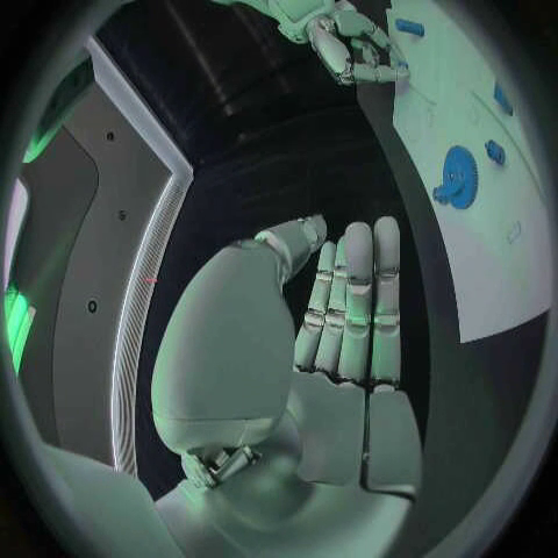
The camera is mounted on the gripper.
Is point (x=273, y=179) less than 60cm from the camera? no
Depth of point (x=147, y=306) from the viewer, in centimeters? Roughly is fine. 94cm
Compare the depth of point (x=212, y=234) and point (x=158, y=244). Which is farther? point (x=158, y=244)
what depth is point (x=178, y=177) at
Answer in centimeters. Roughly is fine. 127cm
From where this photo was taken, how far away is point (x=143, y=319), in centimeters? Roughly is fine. 90cm
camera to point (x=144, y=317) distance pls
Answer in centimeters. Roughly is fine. 91cm
